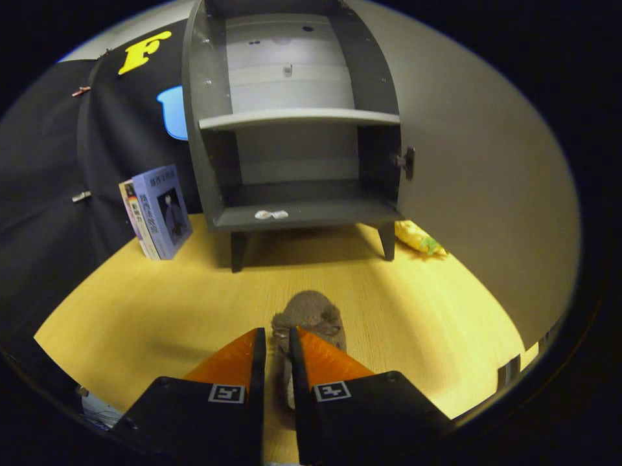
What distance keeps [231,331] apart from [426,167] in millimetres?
402

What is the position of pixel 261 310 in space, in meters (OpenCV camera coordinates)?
(-0.079, 0.150, 0.326)

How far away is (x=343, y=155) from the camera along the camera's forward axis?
558 mm

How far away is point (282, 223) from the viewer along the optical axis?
34.2 cm

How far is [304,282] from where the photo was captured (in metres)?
0.393

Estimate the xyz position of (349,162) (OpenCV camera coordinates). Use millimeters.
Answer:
(115, -230, 569)

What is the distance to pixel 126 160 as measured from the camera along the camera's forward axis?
0.548 m

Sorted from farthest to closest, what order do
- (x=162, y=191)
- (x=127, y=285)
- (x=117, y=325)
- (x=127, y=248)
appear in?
(x=127, y=248), (x=162, y=191), (x=127, y=285), (x=117, y=325)

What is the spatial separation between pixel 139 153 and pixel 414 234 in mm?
947

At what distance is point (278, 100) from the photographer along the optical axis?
1.524 feet

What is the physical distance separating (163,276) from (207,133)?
36.0 cm

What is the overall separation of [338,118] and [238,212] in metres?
0.261

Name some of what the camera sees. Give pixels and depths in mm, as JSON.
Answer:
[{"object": "pale wood-grain table", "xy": [147, 310], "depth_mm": 287}]

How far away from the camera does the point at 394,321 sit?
0.987 ft

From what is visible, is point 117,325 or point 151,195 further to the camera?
point 151,195

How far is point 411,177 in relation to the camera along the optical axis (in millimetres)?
299

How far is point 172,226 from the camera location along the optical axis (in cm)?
46.0

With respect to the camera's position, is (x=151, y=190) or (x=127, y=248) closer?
(x=151, y=190)
